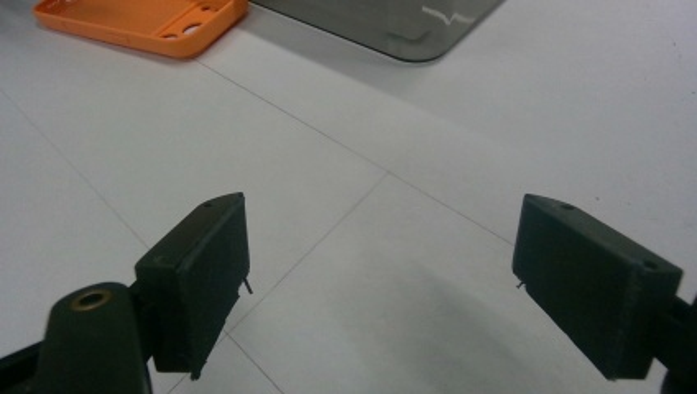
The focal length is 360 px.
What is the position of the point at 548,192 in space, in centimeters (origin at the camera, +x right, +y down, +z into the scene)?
(8.5, -0.2, 15.1)

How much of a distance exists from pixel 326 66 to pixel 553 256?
0.170 m

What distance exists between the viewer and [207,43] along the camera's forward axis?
0.746 feet

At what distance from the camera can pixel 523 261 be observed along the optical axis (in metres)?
0.092

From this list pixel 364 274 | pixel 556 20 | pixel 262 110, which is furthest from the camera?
pixel 556 20

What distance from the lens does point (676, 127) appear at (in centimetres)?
16.9

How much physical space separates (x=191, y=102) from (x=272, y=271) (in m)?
0.118

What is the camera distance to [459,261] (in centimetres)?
13.6

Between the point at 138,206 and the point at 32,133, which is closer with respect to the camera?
the point at 138,206

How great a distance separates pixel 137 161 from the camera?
17.7 cm

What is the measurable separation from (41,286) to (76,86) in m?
0.135

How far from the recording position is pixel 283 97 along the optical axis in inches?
7.77

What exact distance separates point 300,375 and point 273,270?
40 mm

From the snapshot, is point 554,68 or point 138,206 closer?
point 138,206

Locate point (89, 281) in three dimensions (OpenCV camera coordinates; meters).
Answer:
(-0.103, 0.034, 0.141)

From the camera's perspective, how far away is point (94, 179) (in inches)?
6.76

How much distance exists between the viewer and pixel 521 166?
6.31 inches
